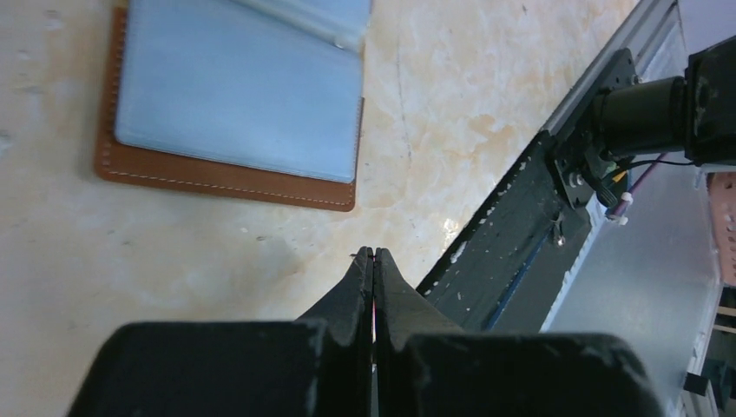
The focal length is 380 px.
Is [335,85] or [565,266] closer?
[335,85]

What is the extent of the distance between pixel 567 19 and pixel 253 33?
298 millimetres

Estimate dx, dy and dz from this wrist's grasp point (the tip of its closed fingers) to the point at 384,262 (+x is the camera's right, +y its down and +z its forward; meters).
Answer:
(0.003, -0.001, -0.023)

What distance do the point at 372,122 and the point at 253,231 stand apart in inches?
3.33

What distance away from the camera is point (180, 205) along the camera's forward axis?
143 mm

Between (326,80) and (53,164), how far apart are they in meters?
0.105

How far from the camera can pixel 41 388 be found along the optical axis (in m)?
0.120

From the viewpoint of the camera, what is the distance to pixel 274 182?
0.158 m

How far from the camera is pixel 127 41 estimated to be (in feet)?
0.405

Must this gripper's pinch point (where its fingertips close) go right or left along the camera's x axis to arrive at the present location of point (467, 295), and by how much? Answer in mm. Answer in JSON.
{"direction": "right", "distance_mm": 62}

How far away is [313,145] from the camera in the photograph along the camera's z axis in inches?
6.54

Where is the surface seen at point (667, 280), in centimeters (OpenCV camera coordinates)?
(40.1, 9.8, 50.6)

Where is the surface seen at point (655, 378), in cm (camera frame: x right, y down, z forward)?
(37.2, 22.4, 48.9)

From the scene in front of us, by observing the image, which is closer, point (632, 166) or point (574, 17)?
point (574, 17)

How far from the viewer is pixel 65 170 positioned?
122 millimetres

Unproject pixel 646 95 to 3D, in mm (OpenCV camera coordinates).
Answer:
(229, -95, 312)

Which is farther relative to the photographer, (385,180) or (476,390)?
(385,180)

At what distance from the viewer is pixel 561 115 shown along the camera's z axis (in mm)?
321

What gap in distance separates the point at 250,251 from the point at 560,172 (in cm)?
25.6

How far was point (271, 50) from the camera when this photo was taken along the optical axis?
0.153 metres

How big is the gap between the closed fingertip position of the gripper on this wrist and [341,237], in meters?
0.043

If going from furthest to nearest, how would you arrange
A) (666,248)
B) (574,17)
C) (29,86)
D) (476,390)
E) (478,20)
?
(666,248)
(574,17)
(478,20)
(29,86)
(476,390)

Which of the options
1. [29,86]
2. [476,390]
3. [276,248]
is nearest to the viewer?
[476,390]

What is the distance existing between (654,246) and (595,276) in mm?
175

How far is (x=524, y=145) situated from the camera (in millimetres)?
290

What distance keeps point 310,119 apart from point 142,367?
0.144 m

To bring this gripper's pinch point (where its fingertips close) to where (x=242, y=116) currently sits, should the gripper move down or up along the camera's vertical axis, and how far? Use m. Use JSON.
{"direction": "up", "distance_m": 0.055}
